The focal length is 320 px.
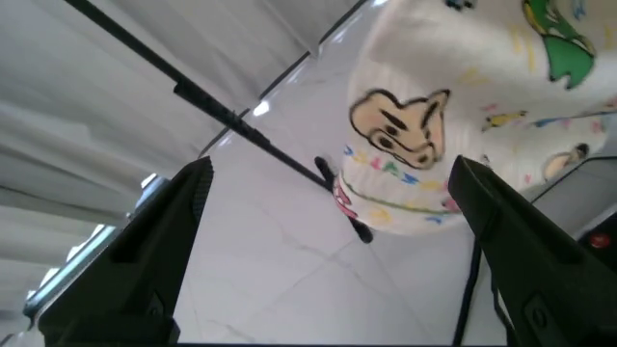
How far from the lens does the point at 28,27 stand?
3.303 ft

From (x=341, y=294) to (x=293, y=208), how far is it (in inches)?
15.47

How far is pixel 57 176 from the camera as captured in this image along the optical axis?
1.374m

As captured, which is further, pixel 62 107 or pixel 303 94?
pixel 303 94

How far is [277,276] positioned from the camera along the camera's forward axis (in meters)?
1.218

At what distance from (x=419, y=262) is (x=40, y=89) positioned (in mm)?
1452

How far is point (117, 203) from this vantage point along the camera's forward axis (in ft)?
5.277

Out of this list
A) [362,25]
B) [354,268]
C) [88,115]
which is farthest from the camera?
[362,25]

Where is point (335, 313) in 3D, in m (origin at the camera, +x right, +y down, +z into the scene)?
(0.100, 0.467, 1.048)

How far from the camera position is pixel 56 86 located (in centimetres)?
114.6

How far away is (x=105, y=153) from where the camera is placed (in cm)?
134.7

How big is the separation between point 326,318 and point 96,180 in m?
1.241

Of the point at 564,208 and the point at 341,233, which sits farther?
the point at 341,233

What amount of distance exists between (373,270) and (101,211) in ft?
4.518

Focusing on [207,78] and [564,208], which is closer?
[564,208]

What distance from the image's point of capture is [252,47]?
1.444 metres

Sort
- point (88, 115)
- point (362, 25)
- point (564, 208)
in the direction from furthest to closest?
point (362, 25) → point (88, 115) → point (564, 208)

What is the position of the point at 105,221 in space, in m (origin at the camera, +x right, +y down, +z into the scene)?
(-1.011, 0.234, 1.562)

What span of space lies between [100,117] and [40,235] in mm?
888

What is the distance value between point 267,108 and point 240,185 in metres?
0.420

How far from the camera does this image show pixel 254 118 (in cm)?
162.0

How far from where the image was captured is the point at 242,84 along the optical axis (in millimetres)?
1529

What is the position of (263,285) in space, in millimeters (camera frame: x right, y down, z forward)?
(-168, 439, 1235)
